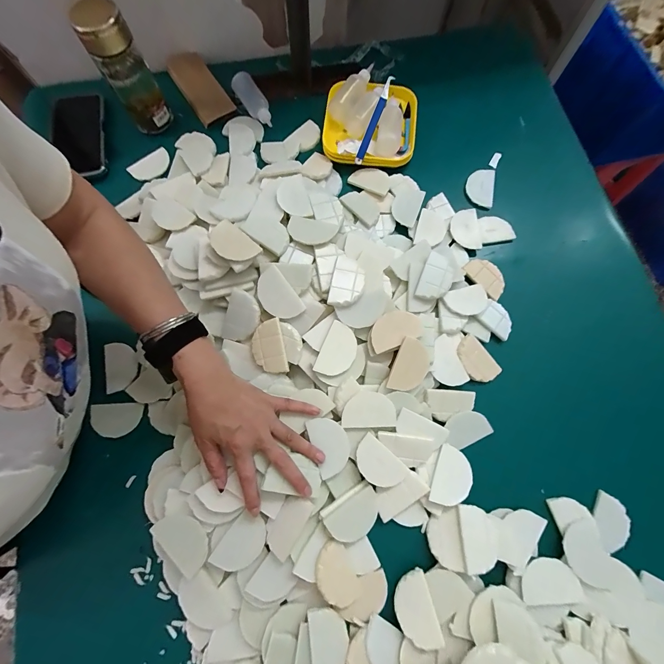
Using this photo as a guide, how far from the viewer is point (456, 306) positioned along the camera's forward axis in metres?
0.447

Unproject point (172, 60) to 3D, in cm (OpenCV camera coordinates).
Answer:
(-27.6, -46.9, 55.5)

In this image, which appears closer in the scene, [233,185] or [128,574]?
[128,574]

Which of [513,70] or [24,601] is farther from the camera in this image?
[513,70]

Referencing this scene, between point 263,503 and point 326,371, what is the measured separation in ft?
0.541

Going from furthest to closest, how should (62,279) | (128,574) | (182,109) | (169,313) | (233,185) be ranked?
(182,109), (233,185), (128,574), (169,313), (62,279)

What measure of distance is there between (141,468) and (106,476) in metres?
0.045

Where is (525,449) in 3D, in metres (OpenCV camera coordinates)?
(0.259, 0.157, 0.430)

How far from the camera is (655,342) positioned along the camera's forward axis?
1.447ft

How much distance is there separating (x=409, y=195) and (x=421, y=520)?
46.2 cm

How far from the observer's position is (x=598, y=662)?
0.331 m

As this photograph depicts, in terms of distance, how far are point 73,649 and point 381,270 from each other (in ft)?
1.930

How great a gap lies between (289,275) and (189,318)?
5.20 inches

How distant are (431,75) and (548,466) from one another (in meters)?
0.680

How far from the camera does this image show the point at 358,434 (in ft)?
1.292

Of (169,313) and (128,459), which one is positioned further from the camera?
(128,459)

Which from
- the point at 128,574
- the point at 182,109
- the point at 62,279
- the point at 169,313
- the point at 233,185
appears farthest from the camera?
the point at 182,109

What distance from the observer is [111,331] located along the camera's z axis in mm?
453

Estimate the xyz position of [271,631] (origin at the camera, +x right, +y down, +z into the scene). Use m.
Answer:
(-0.066, 0.330, 0.354)

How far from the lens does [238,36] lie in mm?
557

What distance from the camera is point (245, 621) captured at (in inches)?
14.08

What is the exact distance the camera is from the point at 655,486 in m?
0.395

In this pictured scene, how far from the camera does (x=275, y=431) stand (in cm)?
36.4
